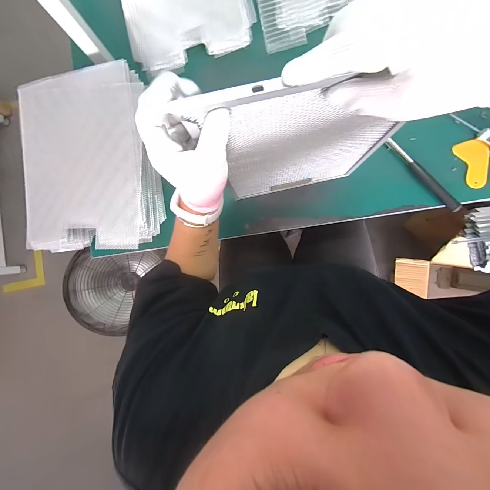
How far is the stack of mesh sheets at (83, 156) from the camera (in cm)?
49.8
